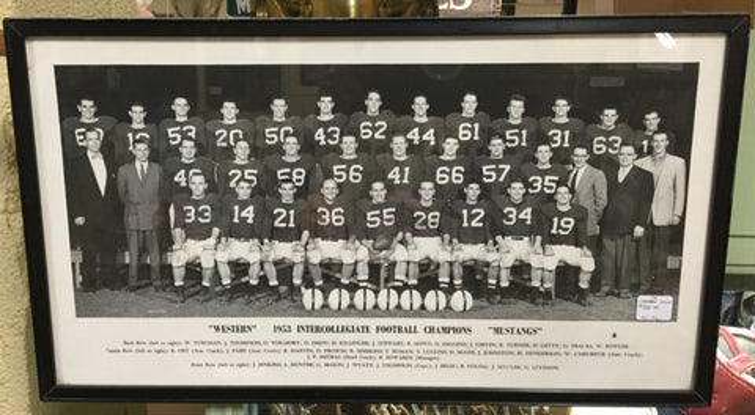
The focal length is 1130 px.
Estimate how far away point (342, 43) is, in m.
0.85
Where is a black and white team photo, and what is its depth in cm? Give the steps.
Location: (376, 190)
Opposite edges: (69, 190), (683, 186)
Span in the image = sqrt((683 - 69)**2 + (190 - 186)**2) = 614 px
Actual span ~ 47.5 cm
Depth = focal length * actual span / span in the image = 1130 * 47.5 / 614 = 87.4 cm
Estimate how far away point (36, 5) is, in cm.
90.6
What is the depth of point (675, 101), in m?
0.85
